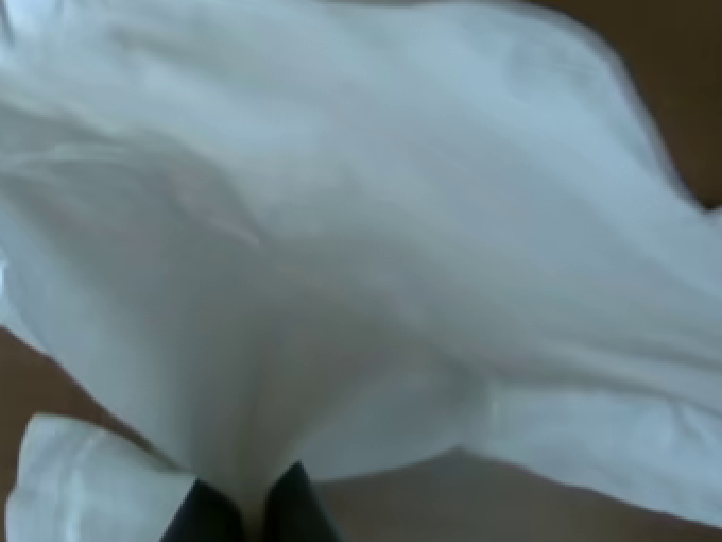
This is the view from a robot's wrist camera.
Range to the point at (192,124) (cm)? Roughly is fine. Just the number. 37
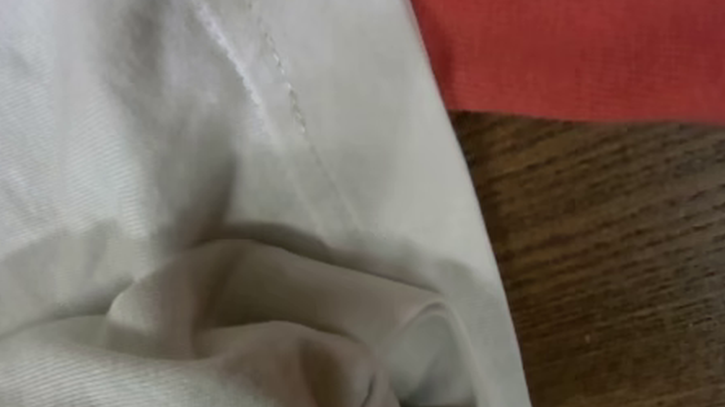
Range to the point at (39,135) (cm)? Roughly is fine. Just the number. 10
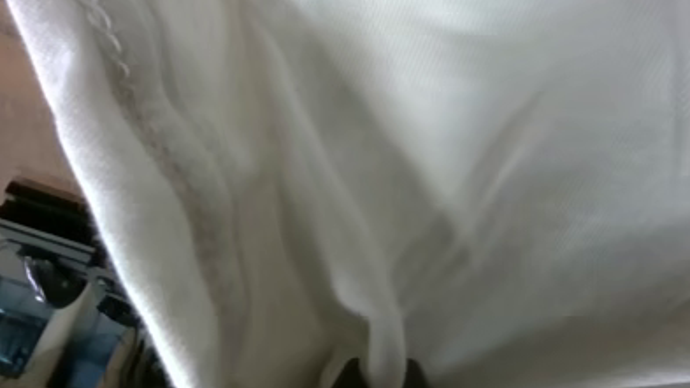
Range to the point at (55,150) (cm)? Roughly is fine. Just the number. 25
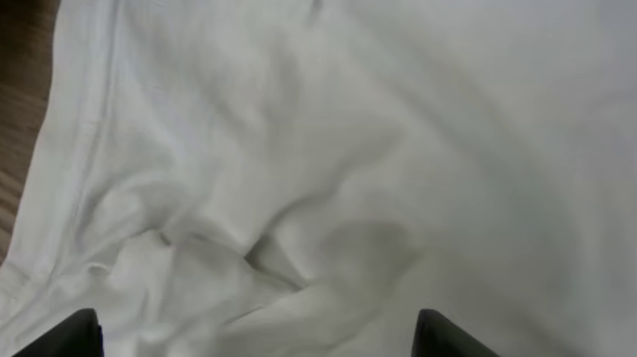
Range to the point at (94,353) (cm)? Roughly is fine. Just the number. 9
